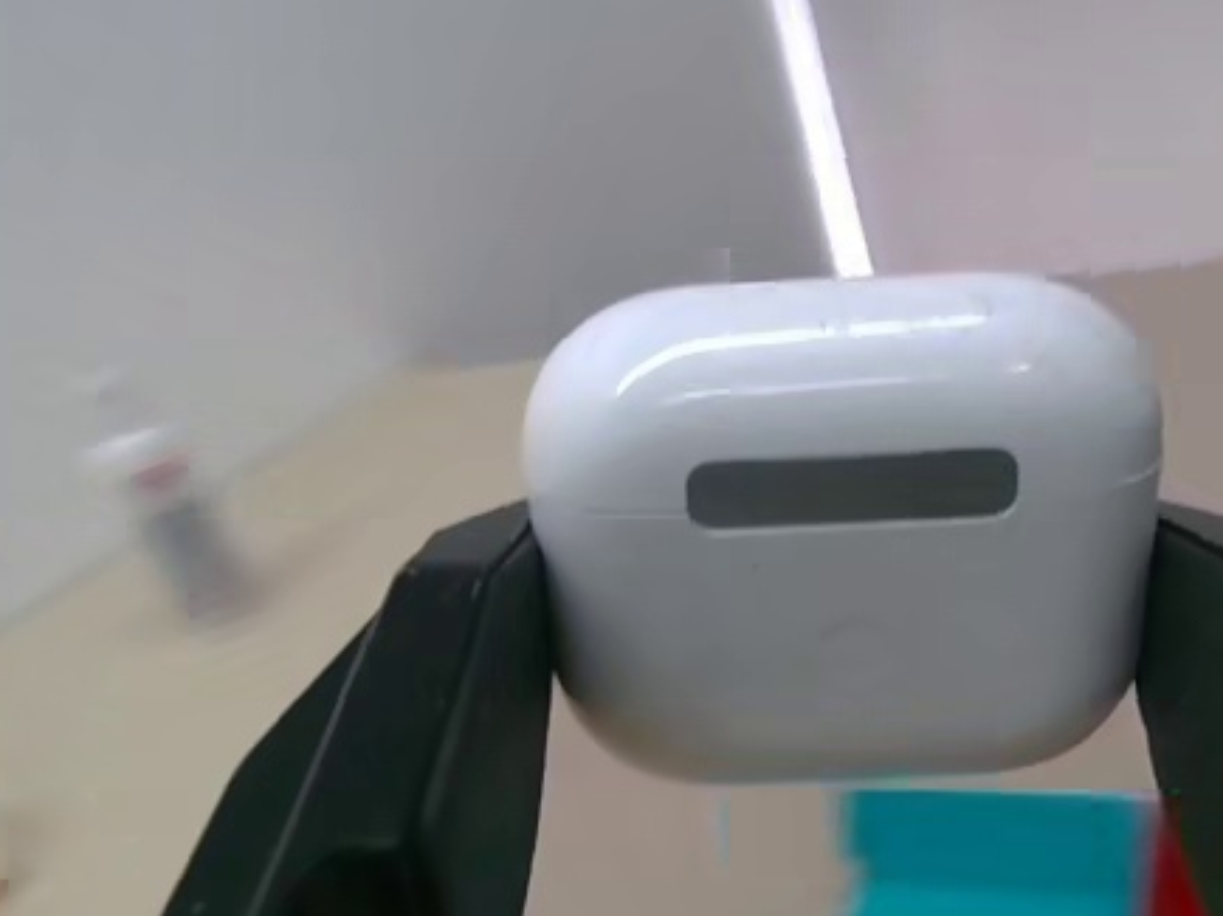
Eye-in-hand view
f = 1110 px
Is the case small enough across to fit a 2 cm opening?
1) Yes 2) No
2

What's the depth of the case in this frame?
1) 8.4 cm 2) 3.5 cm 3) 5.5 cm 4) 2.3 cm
1

